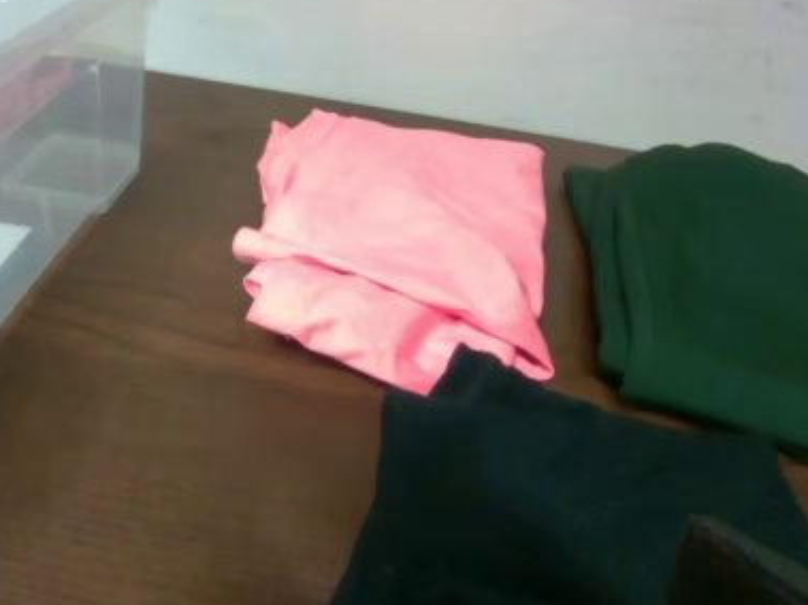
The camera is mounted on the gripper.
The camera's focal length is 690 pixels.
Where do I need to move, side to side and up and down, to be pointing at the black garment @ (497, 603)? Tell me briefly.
5.4 cm to the right and 10.6 cm down, roughly.

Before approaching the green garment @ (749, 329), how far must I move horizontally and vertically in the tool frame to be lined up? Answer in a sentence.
Aligning the claw with the green garment @ (749, 329) in the gripper's frame takes 20.6 cm to the right and 7.6 cm down.

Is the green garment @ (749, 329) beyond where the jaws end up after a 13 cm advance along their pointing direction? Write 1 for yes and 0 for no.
1

